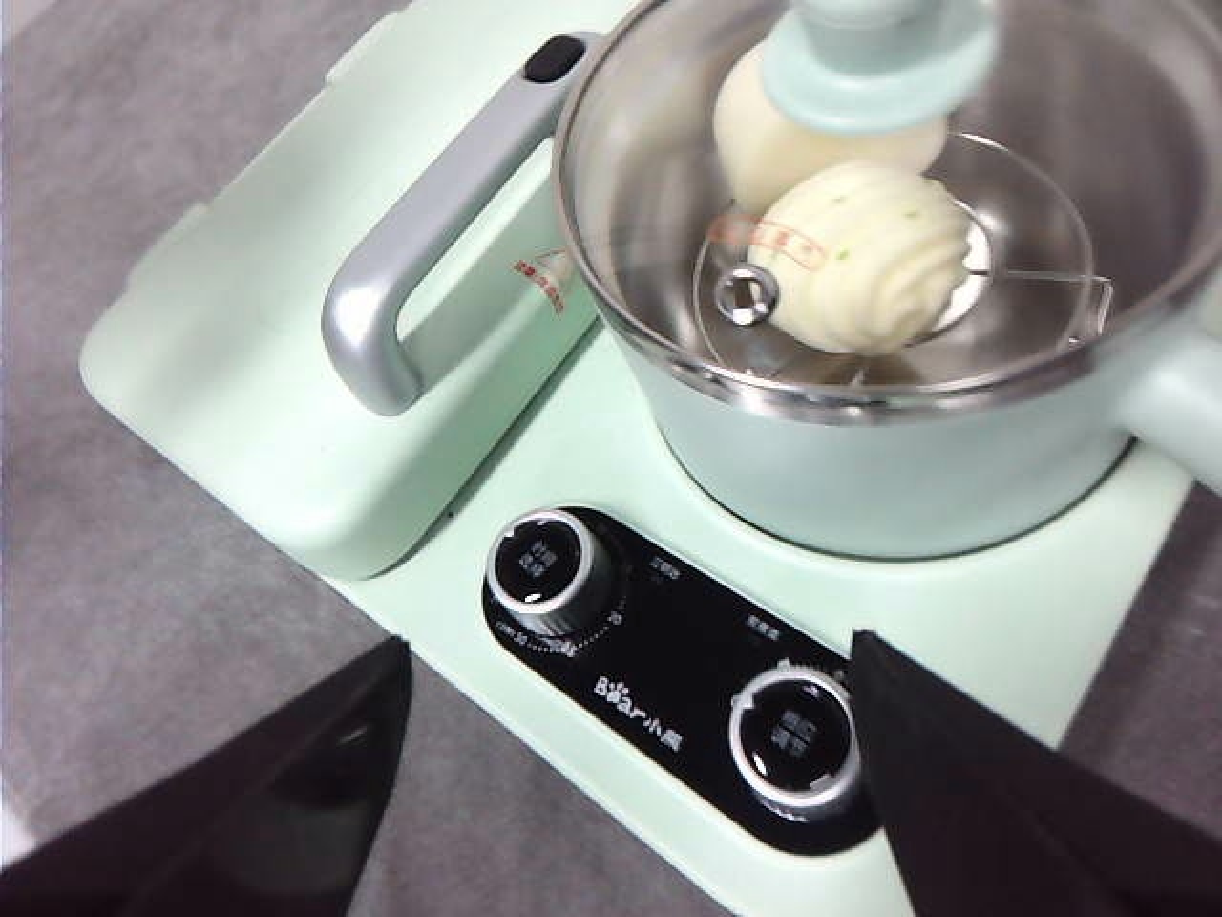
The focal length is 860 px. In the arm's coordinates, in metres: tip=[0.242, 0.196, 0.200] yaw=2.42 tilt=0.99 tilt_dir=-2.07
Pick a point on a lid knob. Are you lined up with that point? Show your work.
Lid knob: pixel (869, 58)
Spot straight below the gripper: (768, 815)
Gap right in the picture ≈ 0.050 m
Gap up in the picture ≈ 0.122 m
Picture right, in the arm's axes = (cos(yaw), sin(yaw)) = (cos(2.42), sin(2.42)) = (-0.751, 0.661)
Picture up, in the arm's axes = (-sin(yaw), cos(yaw)) = (-0.661, -0.751)
Move = gap right × picture right + gap up × picture up = 0.050 × (-0.751, 0.661) + 0.122 × (-0.661, -0.751) = (-0.118, -0.059) m
Goal = tip + move = (0.242, 0.196) + (-0.118, -0.059) = (0.124, 0.137) m
Length of the move = √((-0.118)² + (-0.059)²) = 0.132 m
Lined up (within 0.02 m)? 0.132 ≥ 0.02, so no
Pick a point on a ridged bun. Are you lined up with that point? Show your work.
Ridged bun: pixel (862, 251)
Spot straight below the gripper: (768, 815)
Gap right in the picture ≈ 0.044 m
Gap up in the picture ≈ 0.119 m
Picture right, in the arm's axes = (cos(yaw), sin(yaw)) = (cos(2.42), sin(2.42)) = (-0.751, 0.661)
Picture up, in the arm's axes = (-sin(yaw), cos(yaw)) = (-0.661, -0.751)
Move = gap right × picture right + gap up × picture up = 0.044 × (-0.751, 0.661) + 0.119 × (-0.661, -0.751) = (-0.112, -0.060) m
Goal = tip + move = (0.242, 0.196) + (-0.112, -0.060) = (0.130, 0.136) m
Length of the move = √((-0.112)² + (-0.060)²) = 0.127 m
Lined up (within 0.02 m)? 0.127 ≥ 0.02, so no
